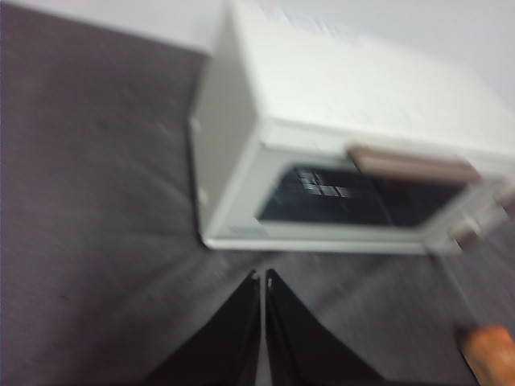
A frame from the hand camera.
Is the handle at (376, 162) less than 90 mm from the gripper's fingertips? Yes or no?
no
